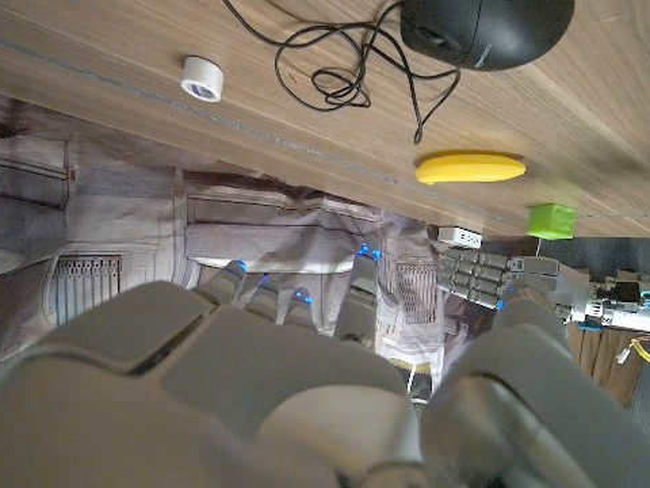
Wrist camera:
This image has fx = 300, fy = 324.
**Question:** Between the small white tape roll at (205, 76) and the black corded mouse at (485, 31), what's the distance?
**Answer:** 272 millimetres.

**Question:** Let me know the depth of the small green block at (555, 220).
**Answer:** 579 millimetres.

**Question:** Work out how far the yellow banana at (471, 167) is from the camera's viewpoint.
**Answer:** 419 millimetres.

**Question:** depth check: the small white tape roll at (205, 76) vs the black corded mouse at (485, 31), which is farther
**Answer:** The small white tape roll.

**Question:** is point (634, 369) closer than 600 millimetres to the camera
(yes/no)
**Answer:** No.

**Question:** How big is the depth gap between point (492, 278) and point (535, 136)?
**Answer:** 124 millimetres.

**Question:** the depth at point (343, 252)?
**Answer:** 885 millimetres.

